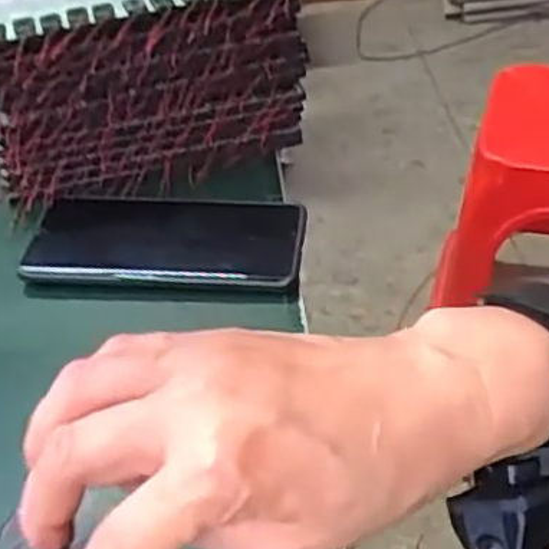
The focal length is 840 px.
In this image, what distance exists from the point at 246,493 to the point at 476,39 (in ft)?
6.871

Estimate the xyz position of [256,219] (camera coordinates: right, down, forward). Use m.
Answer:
(-0.011, -0.033, 0.509)

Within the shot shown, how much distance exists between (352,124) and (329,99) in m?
0.074

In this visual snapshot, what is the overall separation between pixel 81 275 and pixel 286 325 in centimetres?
12.1

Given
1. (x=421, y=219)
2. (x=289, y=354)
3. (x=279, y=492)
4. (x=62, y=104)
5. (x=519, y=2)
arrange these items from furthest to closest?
(x=519, y=2), (x=421, y=219), (x=62, y=104), (x=289, y=354), (x=279, y=492)

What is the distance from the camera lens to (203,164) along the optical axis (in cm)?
55.8

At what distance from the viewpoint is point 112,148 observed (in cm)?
55.0

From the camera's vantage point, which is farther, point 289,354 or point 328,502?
point 289,354

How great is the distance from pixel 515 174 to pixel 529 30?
3.802 ft

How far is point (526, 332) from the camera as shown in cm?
27.9

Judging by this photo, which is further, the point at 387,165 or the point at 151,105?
the point at 387,165

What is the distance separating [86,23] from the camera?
1.643 feet

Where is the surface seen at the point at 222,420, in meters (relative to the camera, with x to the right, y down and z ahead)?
(-0.015, 0.042, 0.237)

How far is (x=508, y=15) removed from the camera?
211.6 cm

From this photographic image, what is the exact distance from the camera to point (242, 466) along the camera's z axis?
0.231 m

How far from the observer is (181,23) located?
51.2cm

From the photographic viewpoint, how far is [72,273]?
0.479 m

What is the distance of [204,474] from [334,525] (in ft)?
0.145

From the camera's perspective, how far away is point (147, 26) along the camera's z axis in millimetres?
514

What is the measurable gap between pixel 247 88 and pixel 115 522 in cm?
35.8

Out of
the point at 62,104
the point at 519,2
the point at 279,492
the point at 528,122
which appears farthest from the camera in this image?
the point at 519,2

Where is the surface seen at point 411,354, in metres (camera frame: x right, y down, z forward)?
(0.044, 0.026, 0.269)
